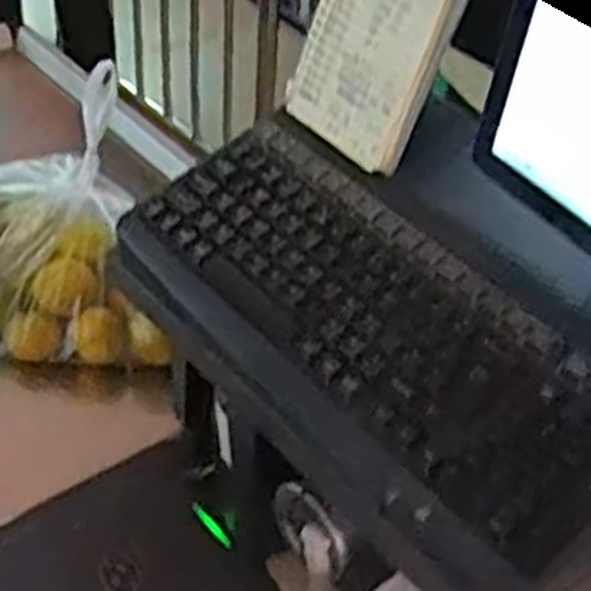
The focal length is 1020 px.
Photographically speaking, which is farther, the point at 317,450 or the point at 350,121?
the point at 350,121

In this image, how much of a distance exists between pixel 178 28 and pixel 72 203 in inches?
73.16

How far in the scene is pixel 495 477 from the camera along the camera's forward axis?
1.774 feet

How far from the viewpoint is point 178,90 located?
2.819 meters

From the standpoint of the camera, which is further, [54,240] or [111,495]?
[54,240]

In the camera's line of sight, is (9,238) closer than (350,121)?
No

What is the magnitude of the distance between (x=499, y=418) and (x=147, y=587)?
35.4cm

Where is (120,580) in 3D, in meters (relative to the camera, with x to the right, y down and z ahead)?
(-0.135, 0.220, 0.787)

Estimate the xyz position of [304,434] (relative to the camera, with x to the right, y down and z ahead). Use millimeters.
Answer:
(6, 83, 603)

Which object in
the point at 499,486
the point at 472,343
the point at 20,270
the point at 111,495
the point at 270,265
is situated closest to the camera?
the point at 499,486

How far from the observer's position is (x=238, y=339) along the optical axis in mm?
636

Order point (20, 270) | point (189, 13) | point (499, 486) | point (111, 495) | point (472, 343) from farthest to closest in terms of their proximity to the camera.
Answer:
point (189, 13)
point (20, 270)
point (111, 495)
point (472, 343)
point (499, 486)

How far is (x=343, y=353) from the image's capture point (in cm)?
60.5

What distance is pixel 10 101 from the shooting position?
1430 millimetres

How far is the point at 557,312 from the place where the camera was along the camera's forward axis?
1.969 ft

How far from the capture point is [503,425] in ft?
1.832

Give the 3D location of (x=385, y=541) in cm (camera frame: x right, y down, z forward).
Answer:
(5.0, 13.6, 55.9)

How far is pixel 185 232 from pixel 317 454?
189 mm

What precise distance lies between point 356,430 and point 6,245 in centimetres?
47.8

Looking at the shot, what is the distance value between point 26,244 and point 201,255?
0.311 metres

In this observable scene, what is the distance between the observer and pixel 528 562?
1.678 feet

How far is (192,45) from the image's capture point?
2.738 metres

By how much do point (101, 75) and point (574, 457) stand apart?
2.038 ft
